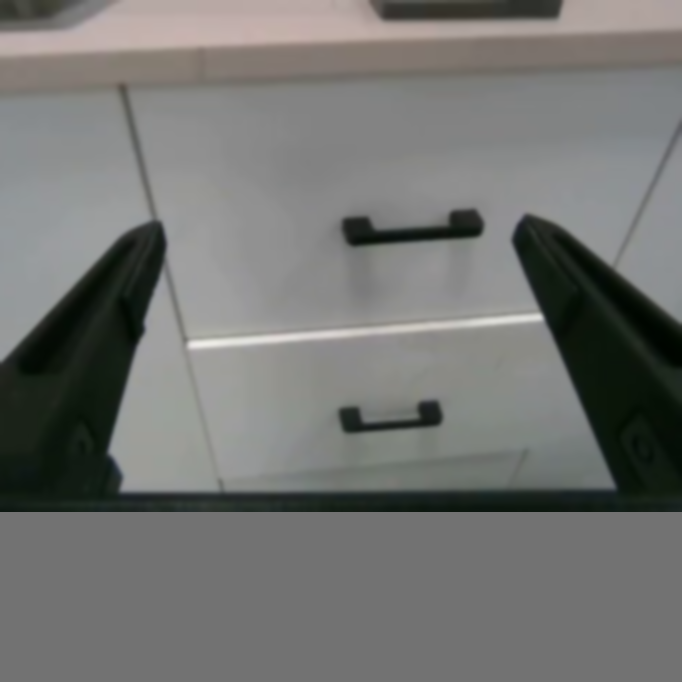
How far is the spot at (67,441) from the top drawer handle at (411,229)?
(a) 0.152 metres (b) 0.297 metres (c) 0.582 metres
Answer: (b) 0.297 metres
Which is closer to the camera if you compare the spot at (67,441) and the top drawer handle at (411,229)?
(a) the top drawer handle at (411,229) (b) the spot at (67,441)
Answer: (b) the spot at (67,441)
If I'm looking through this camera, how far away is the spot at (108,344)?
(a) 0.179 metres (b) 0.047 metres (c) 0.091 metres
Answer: (c) 0.091 metres
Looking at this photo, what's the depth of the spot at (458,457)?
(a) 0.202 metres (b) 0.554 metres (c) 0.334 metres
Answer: (b) 0.554 metres
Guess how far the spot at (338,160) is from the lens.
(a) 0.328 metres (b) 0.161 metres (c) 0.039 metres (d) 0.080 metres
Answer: (a) 0.328 metres
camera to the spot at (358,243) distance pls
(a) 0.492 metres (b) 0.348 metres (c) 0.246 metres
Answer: (b) 0.348 metres
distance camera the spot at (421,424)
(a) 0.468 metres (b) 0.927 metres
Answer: (a) 0.468 metres
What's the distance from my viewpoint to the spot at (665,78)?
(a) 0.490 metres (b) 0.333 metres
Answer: (b) 0.333 metres
